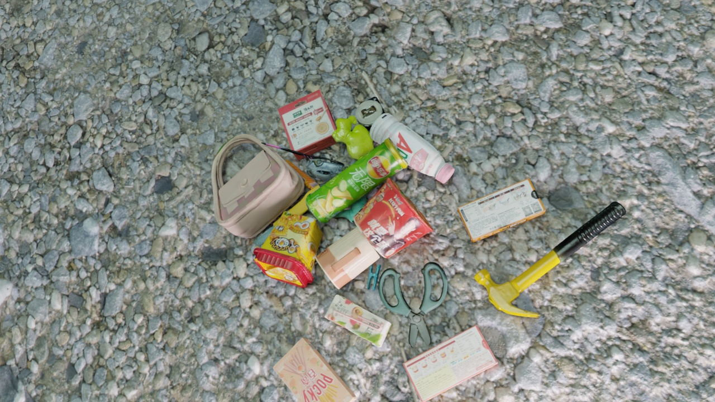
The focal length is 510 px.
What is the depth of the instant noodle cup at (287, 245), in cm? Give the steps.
Edge pixels: (297, 214), (283, 282)
Real size ~ 14.3 cm
Size in the image = sqrt((297 - 283)**2 + (282 - 214)**2) = 69 px
Distance from the camera = focal length * real size / size in the image = 510 * 14.3 / 69 = 105.7 cm
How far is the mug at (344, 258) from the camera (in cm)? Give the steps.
Edge pixels: (325, 274), (369, 241)
Real size ~ 10.9 cm
Size in the image = sqrt((369 - 325)**2 + (274 - 241)**2) = 55 px
Distance from the camera = focal length * real size / size in the image = 510 * 10.9 / 55 = 101.1 cm
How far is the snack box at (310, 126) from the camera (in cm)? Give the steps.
Edge pixels: (297, 99), (319, 151)
Real size ~ 13.0 cm
Size in the image = sqrt((319 - 297)**2 + (151 - 99)**2) = 56 px
Distance from the camera = focal length * real size / size in the image = 510 * 13.0 / 56 = 118.4 cm
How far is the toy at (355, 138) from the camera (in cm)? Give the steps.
Edge pixels: (336, 119), (368, 153)
Real size ~ 10.2 cm
Size in the image = sqrt((368 - 336)**2 + (153 - 119)**2) = 47 px
Distance from the camera = focal length * real size / size in the image = 510 * 10.2 / 47 = 110.7 cm
